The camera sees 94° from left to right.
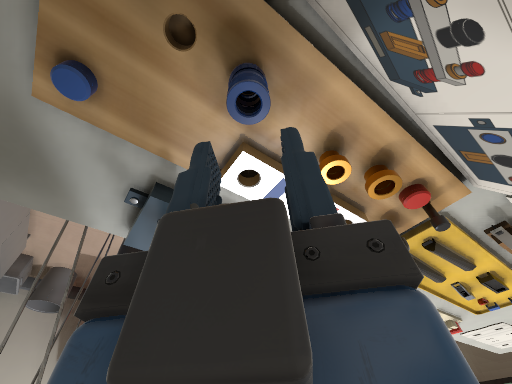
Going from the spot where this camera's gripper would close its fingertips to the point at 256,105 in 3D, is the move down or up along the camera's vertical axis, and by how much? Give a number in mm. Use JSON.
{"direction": "up", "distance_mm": 39}

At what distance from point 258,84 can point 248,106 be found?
33 mm

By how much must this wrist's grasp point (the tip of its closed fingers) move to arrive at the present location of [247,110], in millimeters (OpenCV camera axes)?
(-2, -34, 18)

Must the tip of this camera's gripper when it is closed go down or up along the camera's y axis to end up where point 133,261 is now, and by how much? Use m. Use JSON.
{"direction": "down", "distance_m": 0.048}

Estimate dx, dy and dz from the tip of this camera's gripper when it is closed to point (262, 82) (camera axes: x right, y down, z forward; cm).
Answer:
(0.9, -4.9, 0.5)

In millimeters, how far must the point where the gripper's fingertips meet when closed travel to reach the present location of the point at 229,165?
79

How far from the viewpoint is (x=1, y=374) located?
1.59m

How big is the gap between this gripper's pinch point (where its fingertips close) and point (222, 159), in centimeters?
9.0

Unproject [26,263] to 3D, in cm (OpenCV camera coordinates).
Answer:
(-165.6, 51.6, 172.0)

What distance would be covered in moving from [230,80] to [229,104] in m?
0.03

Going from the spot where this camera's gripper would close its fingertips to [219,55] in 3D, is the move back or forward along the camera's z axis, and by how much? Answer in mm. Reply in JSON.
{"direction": "forward", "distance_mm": 21}

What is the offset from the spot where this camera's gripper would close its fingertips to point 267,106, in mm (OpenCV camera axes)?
(12, -33, 6)

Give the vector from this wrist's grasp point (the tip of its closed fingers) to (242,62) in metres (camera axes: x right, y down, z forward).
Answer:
(-0.006, -0.073, 0.025)

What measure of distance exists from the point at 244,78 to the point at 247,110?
0.075 ft

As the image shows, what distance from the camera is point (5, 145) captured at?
9.48 inches

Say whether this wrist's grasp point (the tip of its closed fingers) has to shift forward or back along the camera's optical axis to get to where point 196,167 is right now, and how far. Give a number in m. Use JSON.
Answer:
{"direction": "back", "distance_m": 0.028}

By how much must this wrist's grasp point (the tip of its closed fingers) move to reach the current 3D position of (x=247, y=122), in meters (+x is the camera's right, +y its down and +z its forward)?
(-0.001, -0.024, 0.013)

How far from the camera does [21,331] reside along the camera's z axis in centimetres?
175.8

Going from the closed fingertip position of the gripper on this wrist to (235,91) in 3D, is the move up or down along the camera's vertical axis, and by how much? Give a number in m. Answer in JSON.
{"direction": "up", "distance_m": 0.040}

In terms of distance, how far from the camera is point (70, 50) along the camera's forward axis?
17.2cm
